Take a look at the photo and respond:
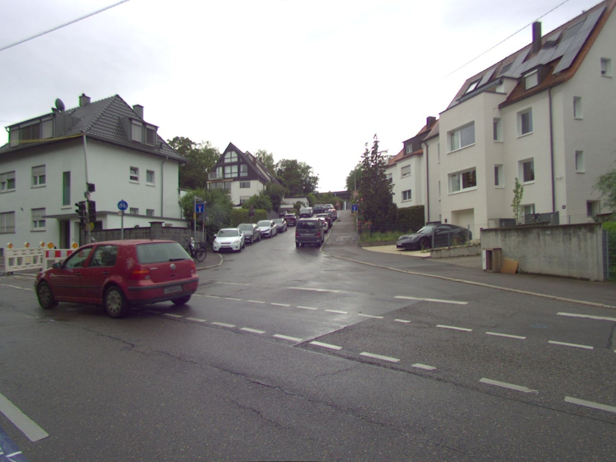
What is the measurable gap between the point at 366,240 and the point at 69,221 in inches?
754

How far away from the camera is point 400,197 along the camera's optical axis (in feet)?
155

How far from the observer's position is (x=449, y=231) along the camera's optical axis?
60.3 ft

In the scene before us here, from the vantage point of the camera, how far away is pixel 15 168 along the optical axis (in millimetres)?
27138

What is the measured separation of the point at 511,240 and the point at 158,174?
24468mm

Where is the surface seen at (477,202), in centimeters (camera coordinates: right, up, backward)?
(1122, 182, -2615)

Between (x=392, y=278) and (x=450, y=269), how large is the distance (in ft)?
12.2

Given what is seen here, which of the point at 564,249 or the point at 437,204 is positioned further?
the point at 437,204

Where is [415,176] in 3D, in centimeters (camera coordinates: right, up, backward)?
(1221, 598, -4444)

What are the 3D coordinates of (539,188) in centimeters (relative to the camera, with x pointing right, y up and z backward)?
(1370, 243, -2354)

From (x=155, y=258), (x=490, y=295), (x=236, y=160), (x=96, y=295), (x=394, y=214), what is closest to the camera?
(x=155, y=258)

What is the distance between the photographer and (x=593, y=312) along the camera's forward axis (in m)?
6.90

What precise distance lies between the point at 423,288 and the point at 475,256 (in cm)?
992

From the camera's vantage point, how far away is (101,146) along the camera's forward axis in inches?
968

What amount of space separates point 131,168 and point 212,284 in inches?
922

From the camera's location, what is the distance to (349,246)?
91.4ft

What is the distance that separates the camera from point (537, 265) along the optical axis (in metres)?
12.4

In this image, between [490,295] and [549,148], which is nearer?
[490,295]

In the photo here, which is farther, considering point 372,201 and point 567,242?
point 372,201

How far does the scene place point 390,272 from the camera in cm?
1373

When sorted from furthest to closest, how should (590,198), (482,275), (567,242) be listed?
(590,198), (482,275), (567,242)

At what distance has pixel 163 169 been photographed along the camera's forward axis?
96.5ft

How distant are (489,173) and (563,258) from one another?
50.2 feet
